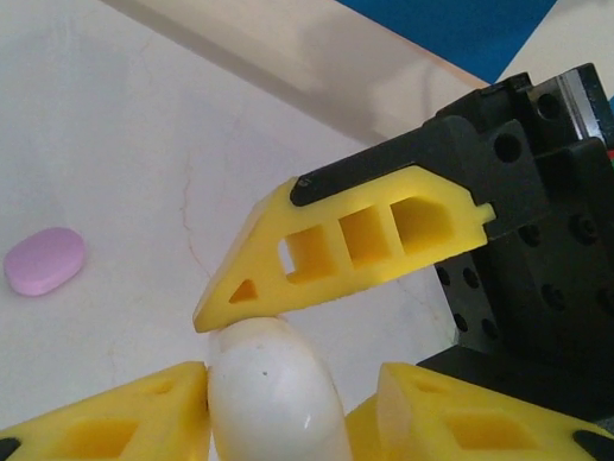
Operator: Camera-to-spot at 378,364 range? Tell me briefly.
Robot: I'd estimate 42.7 centimeters.
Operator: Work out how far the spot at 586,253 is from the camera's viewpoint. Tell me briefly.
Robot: Its depth is about 9.7 centimeters.
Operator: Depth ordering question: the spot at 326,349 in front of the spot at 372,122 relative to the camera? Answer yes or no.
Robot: Yes.
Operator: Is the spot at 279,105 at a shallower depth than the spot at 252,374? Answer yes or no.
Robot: No.
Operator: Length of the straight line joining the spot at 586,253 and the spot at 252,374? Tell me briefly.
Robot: About 7.1 centimeters.
